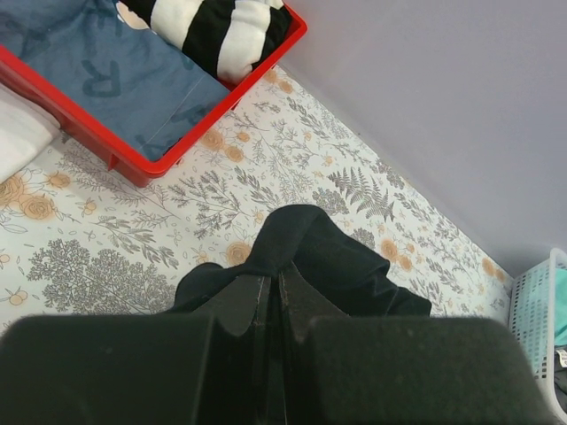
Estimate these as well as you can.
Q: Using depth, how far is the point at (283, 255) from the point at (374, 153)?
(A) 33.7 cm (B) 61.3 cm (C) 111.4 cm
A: (B) 61.3 cm
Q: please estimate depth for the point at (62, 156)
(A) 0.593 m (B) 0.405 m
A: (B) 0.405 m
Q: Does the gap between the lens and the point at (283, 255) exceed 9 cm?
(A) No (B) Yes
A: (B) Yes
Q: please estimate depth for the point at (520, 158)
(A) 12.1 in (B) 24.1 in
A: (B) 24.1 in
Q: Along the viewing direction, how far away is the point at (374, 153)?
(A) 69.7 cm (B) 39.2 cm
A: (A) 69.7 cm
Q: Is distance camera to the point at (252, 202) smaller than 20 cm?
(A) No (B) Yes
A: (A) No
